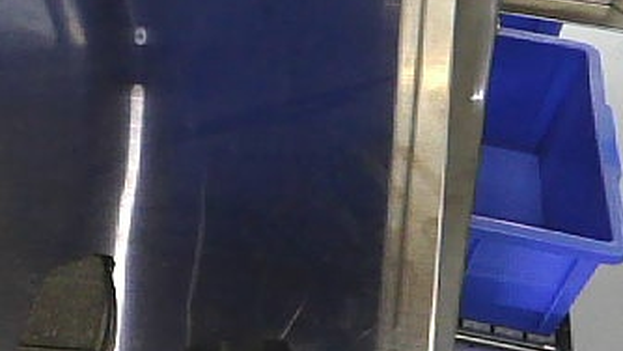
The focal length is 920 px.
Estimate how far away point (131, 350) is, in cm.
38.0
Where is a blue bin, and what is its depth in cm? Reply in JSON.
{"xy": [532, 126], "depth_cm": 124.8}
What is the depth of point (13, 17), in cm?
56.9
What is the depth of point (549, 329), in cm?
106.3
